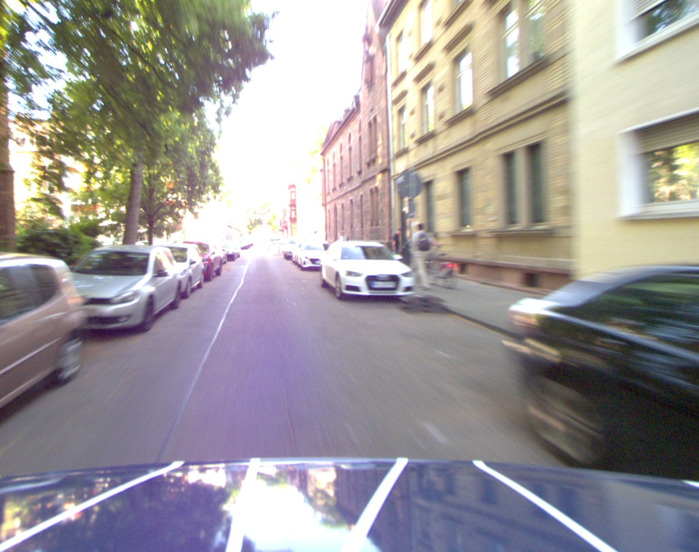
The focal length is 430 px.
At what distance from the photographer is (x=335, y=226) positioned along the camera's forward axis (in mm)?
37777

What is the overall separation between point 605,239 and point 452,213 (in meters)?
6.52

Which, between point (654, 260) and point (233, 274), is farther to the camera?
point (233, 274)

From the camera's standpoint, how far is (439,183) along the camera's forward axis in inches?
631

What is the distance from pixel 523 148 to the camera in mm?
11075

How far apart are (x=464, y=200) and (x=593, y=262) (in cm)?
583

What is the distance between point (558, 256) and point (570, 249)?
390 mm

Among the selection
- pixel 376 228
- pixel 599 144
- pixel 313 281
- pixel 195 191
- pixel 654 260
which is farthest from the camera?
pixel 195 191

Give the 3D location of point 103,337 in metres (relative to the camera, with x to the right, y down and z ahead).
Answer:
(-3.84, 0.99, 6.22)

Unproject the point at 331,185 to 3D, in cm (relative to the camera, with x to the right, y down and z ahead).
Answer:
(-196, -804, 3883)

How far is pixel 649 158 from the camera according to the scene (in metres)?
8.13

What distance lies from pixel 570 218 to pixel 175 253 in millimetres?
9589

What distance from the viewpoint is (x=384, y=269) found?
10964 millimetres

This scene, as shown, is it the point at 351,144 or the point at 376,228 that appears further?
the point at 351,144

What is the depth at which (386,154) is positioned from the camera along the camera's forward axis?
21.3 m

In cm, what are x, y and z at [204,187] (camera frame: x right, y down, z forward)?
(-766, -461, 2138)

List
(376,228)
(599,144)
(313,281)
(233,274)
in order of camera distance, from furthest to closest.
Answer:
(376,228)
(233,274)
(313,281)
(599,144)

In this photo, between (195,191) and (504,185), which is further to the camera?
(195,191)

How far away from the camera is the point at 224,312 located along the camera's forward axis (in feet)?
32.0

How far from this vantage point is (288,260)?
103ft

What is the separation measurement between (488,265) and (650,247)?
483 centimetres

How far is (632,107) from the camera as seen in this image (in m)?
8.12

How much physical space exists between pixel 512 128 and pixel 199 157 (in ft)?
47.6
